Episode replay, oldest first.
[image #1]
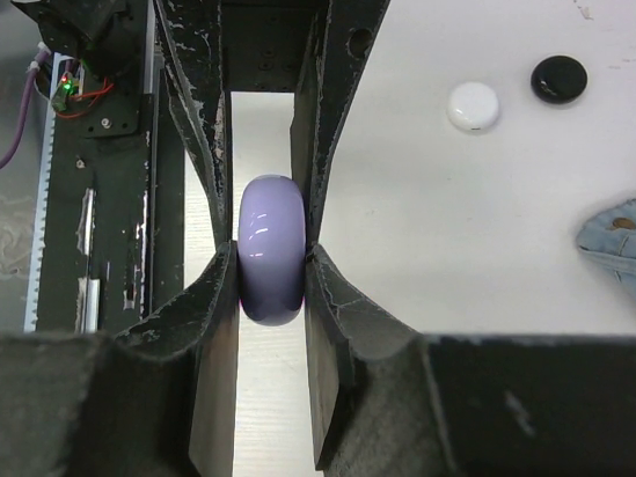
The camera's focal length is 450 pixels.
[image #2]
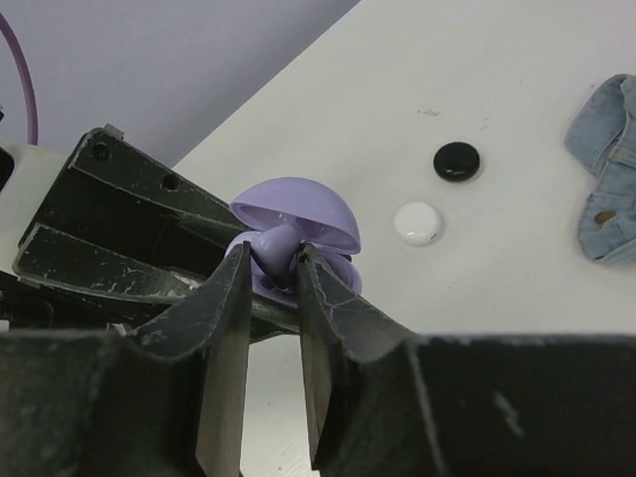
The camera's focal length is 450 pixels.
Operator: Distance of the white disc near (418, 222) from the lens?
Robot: 477 millimeters.
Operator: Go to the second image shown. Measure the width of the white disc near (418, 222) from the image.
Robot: 48 millimeters.
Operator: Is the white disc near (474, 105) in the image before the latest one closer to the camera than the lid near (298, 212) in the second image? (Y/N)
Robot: N.
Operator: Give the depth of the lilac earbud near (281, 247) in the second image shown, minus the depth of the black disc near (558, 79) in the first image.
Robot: -286 millimeters.
